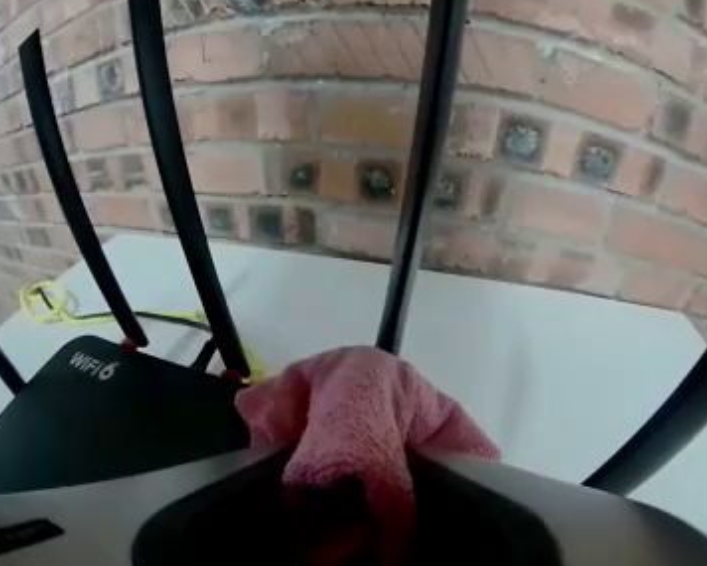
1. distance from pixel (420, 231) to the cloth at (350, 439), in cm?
Approximately 7.0 centimetres.
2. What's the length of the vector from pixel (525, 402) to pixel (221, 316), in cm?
Approximately 21.7 centimetres.
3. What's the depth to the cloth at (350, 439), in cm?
Approximately 8.3 centimetres.
